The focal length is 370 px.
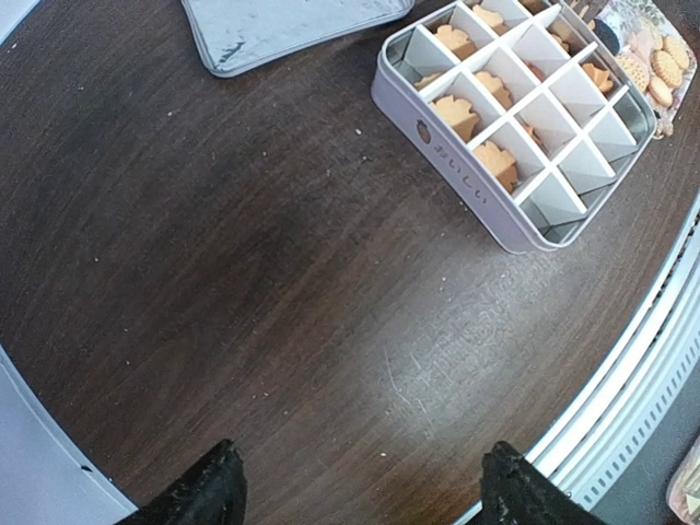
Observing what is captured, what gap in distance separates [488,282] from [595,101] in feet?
0.58

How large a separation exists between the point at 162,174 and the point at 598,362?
1.313 ft

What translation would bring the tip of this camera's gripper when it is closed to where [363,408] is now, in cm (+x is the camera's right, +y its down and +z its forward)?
(0.2, 4.7, 16.8)

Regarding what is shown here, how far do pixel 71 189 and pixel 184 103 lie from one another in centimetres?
12.3

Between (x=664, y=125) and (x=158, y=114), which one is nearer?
(x=158, y=114)

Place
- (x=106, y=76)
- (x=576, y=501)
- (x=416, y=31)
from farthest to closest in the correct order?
1. (x=576, y=501)
2. (x=106, y=76)
3. (x=416, y=31)

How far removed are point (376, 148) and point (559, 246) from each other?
147 mm

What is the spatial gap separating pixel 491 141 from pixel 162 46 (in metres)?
0.29

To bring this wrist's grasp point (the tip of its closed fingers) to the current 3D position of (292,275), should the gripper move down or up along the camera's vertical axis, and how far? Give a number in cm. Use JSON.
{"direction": "up", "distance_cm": 5.2}

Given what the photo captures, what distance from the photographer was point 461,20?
228mm

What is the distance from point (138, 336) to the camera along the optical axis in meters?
0.25

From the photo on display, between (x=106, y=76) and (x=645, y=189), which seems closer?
(x=106, y=76)

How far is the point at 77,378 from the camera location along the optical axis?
241mm

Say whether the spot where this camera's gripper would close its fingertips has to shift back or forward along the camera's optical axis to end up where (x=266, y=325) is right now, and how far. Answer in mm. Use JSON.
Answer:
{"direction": "forward", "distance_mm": 162}

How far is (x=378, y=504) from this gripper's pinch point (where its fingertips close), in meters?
0.22

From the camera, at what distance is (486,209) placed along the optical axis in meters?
0.25

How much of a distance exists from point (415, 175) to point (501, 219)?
71 mm

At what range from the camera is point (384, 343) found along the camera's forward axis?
262mm

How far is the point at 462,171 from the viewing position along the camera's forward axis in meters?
0.24

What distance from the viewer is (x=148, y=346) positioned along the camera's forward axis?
24.7 centimetres

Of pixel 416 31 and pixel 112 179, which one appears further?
pixel 112 179

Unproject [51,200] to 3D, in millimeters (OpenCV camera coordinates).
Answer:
(-267, -64, 239)

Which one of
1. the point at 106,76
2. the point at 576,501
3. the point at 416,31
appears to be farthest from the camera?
the point at 576,501

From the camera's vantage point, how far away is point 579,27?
0.23 meters

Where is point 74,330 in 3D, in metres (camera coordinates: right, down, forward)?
(-0.236, 0.047, 0.241)

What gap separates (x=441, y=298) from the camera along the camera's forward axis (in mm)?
266

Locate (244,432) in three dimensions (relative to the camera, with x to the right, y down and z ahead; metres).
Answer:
(-0.087, 0.120, 0.253)
